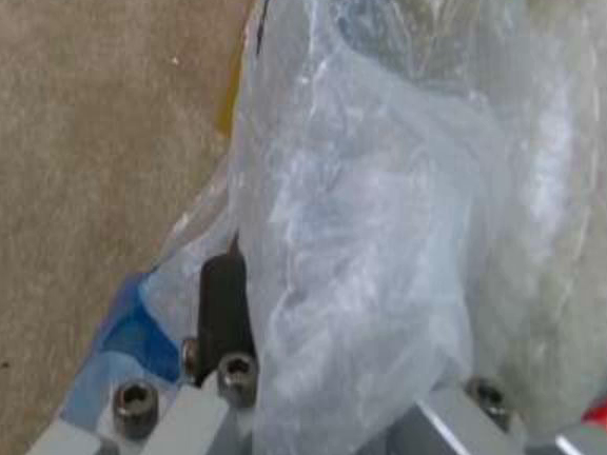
Operator: Pixel column 606, row 97 or pixel column 294, row 323: which one is farther away from the camera?
Robot: pixel column 606, row 97
Operator: Pixel column 288, row 299 or pixel column 211, row 112, farther from camera?
Robot: pixel column 211, row 112
Operator: Report the depth difference of pixel column 126, row 79 with respect to pixel column 277, row 78. In centimeters, please. Just the number.
Robot: 40.3
